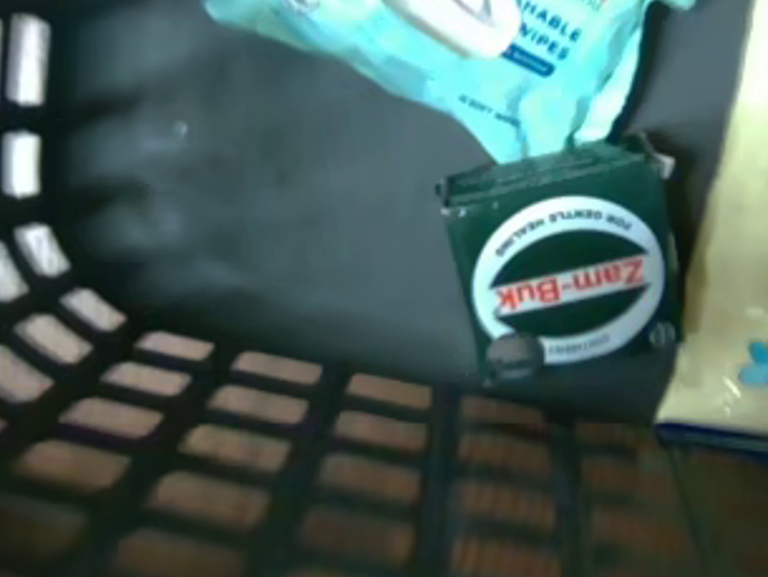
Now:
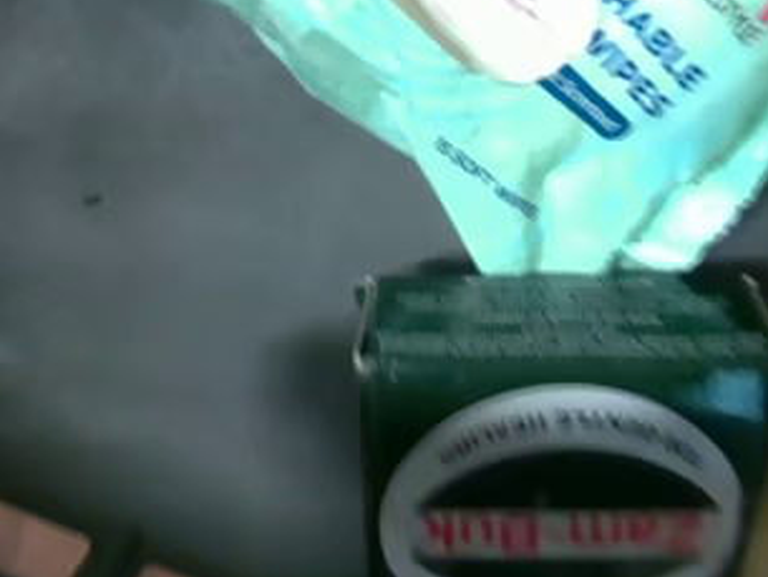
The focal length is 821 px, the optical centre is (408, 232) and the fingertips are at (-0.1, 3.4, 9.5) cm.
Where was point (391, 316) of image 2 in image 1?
[455, 189]
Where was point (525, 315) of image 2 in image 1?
[523, 173]
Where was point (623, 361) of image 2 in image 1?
[574, 180]
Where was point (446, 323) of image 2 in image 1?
[484, 185]
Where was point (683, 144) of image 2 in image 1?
[586, 71]
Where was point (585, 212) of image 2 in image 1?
[544, 118]
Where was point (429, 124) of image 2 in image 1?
[454, 89]
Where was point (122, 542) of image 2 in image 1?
[338, 365]
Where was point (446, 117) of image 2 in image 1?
[461, 83]
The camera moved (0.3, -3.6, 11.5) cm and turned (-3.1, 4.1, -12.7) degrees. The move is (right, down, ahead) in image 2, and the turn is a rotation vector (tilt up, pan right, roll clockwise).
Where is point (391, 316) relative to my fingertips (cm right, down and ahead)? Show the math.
In image 1: (455, 189)
Lens distortion: small
Corrected for the turn = (455, 189) rotated by (3.1, -4.1, 12.7) degrees = (410, 150)
Shift in y = 150 - 316 = -166 px
Pixels from centre = 150 - 232 = -82 px
Depth = (focal length * move down - pixels from centre * move ahead) / shift = (821 * (-3.6) - (-82) * 11.5) / (-166) = (-2955.6 - (-943)) / (-166) = -2012.6 / (-166) = 12.1 cm
Right of the camera = (x - centre x) * depth / focal length = (391 - 408) * 12.1 / 821 = -0.3 cm
Down from the camera = (y - centre y) * depth / focal length = (316 - 232) * 12.1 / 821 = 1.2 cm
From the fingertips = (right, down, depth) - fingertips = (-0.3, 1.2, 12.1) - (-0.1, 3.4, 9.5) = (-0.2, -2.2, 2.6) cm
If I closed now, would that point be between the fingertips? no
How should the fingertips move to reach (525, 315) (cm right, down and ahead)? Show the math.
In image 1: (523, 173)
Lens distortion: small
Corrected for the turn = (523, 173) rotated by (3.1, -4.1, 12.7) degrees = (479, 149)
Shift in y = 149 - 315 = -166 px
Pixels from centre = 149 - 232 = -83 px
Depth = (focal length * move down - pixels from centre * move ahead) / shift = (821 * (-3.6) - (-83) * 11.5) / (-166) = (-2955.6 - (-954.5)) / (-166) = -2001.1 / (-166) = 12.1 cm
Right of the camera = (x - centre x) * depth / focal length = (525 - 408) * 12.1 / 821 = 1.7 cm
Down from the camera = (y - centre y) * depth / focal length = (315 - 232) * 12.1 / 821 = 1.2 cm
From the fingertips = (right, down, depth) - fingertips = (1.7, 1.2, 12.1) - (-0.1, 3.4, 9.5) = (1.8, -2.2, 2.6) cm
If I closed now, would that point be between the fingertips? no
